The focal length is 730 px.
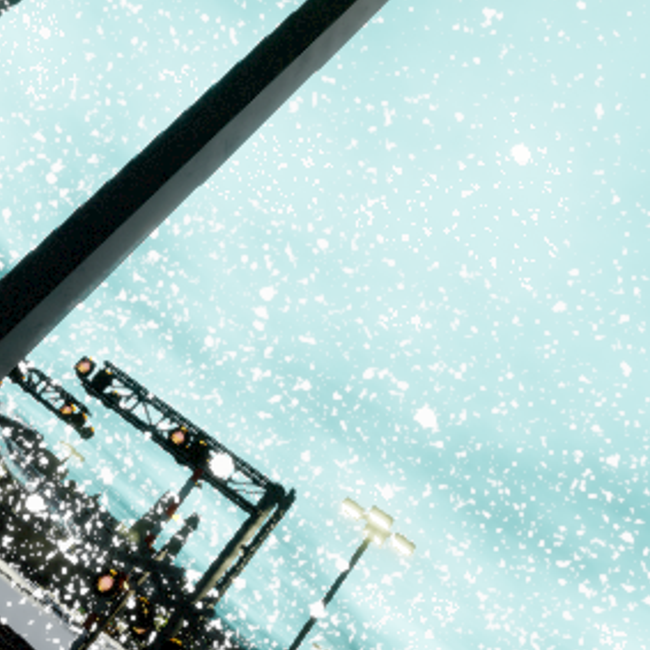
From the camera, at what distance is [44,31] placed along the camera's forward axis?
966 cm

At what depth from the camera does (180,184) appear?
2641mm

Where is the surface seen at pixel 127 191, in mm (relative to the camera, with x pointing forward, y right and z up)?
(2518, -714, 475)

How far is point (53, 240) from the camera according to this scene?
2398 mm

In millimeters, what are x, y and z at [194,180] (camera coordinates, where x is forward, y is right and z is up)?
(2709, -510, 548)

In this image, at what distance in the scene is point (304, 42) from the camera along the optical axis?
294cm

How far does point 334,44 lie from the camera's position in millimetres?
3120

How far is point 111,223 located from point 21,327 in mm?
468

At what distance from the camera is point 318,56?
3050 mm

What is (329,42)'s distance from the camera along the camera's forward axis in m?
3.07

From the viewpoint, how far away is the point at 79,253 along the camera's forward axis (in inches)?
93.5

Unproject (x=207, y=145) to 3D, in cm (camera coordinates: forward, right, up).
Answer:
(267, -45, 66)

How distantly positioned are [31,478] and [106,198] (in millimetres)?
65005

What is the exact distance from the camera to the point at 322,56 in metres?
3.08
